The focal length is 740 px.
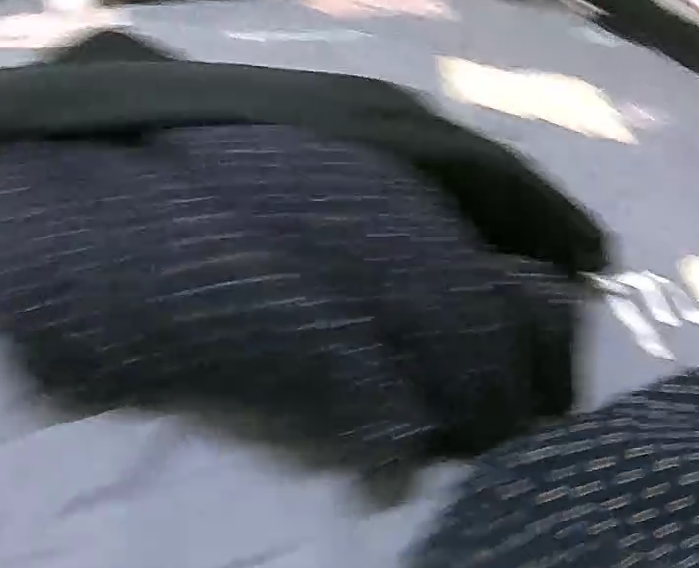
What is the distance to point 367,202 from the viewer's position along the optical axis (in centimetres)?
26.9

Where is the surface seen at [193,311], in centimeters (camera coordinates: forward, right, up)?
(26.6, -5.7, -1.0)

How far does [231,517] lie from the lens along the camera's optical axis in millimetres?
261

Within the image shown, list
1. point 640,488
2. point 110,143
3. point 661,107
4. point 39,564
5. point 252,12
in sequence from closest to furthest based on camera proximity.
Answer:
point 39,564 → point 640,488 → point 110,143 → point 661,107 → point 252,12

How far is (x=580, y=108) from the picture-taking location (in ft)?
2.496

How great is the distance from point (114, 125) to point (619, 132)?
1.830 feet

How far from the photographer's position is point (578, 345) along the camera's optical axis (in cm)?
30.9

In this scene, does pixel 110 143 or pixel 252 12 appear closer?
pixel 110 143

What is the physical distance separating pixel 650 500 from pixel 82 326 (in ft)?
0.761

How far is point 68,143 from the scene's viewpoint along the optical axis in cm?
30.7

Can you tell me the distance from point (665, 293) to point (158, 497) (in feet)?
1.075

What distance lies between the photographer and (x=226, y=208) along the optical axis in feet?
0.889

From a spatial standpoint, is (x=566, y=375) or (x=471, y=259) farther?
(x=566, y=375)

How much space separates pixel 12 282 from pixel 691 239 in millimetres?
452

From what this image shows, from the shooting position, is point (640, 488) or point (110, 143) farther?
point (110, 143)

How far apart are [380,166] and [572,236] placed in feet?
0.481

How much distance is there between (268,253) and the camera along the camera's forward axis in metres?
0.262

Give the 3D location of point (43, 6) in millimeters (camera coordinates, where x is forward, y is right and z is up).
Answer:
(1106, -480, 486)

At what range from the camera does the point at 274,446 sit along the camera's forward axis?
29.1cm

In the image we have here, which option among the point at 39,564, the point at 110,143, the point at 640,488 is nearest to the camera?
the point at 39,564

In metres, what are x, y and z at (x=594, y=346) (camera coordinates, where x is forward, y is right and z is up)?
(0.376, 0.130, -0.029)

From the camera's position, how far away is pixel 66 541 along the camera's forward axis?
242 mm

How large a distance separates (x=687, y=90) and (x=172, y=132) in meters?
0.836
